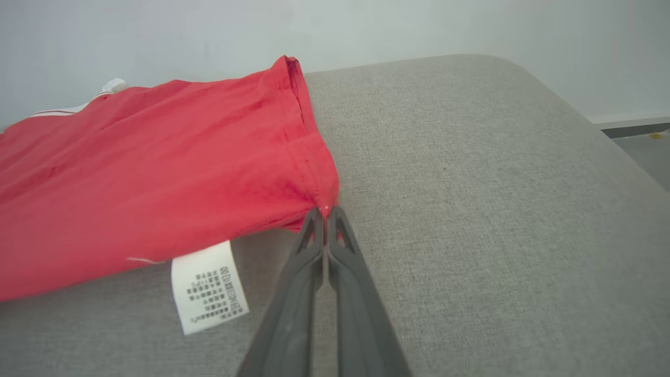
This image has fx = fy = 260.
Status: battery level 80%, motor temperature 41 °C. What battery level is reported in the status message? The reported battery level is 80%.
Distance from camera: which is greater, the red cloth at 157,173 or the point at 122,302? the red cloth at 157,173
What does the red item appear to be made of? It appears to be made of soft woven or knitted fabric.
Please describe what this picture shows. A dark two-fingered gripper is at the edge of a red garment with a white printed label, which lies on a grey surface in front of a pale wall.
